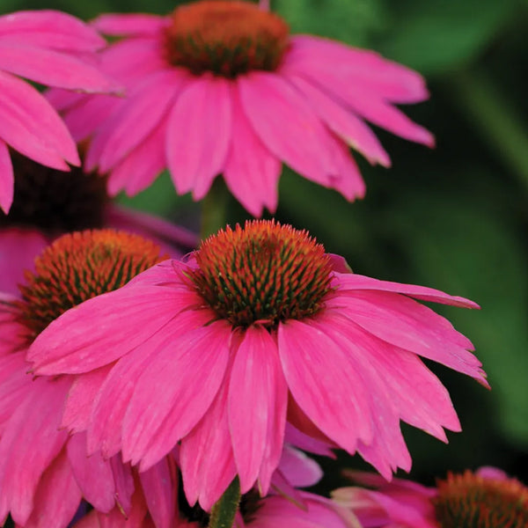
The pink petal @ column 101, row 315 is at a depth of 330 mm.
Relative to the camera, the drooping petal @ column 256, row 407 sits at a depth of 312 mm.
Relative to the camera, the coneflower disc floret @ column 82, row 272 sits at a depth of 385 mm.
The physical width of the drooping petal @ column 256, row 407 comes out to 11 mm.
